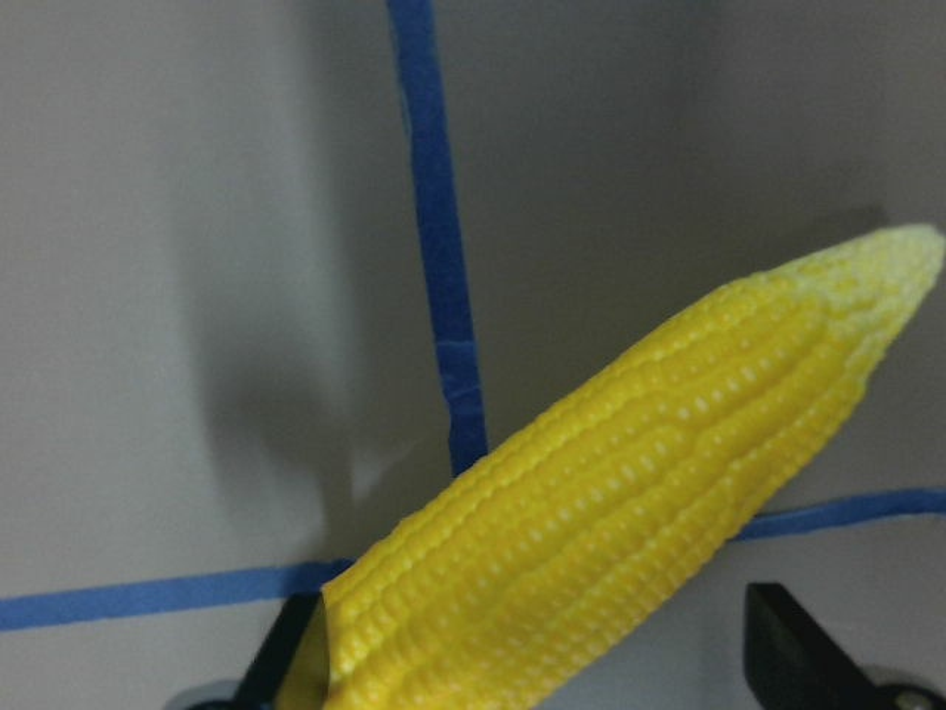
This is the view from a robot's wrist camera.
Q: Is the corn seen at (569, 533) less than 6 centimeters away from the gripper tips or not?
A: Yep.
